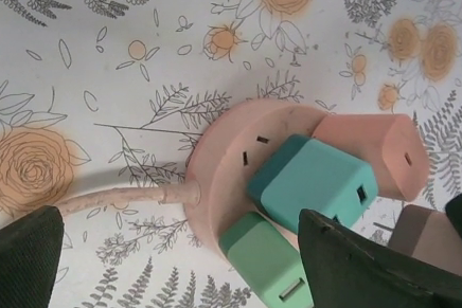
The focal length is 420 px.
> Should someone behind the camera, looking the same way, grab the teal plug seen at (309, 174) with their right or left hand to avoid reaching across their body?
Right.
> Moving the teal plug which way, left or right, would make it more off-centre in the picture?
Right.
